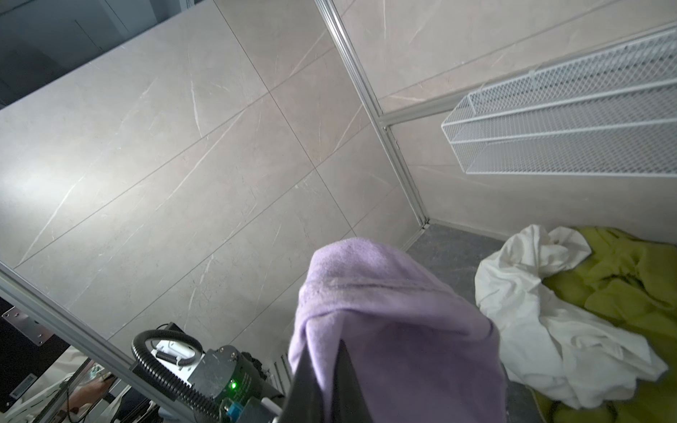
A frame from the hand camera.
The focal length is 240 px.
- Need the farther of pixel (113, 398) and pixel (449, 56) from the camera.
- Pixel (113, 398).
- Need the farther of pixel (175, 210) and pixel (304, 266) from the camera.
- Pixel (304, 266).
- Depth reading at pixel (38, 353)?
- Approximately 59.3 cm.
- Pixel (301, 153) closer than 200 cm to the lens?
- Yes.
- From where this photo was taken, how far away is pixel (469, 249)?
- Approximately 77.2 cm.
